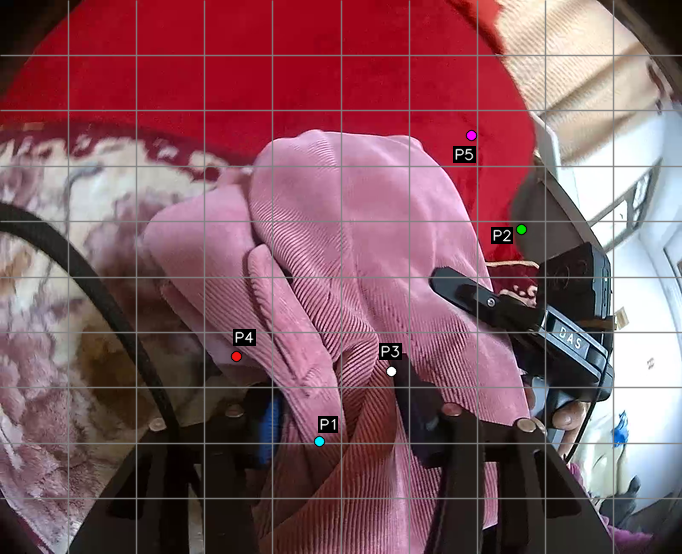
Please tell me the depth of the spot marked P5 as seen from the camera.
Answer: 497 millimeters
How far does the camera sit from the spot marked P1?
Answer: 86 millimeters
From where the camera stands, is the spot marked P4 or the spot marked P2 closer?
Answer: the spot marked P4
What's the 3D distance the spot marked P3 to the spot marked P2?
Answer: 1094 millimeters
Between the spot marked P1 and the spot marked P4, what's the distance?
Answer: 52 millimeters
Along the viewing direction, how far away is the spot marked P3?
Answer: 107 millimeters
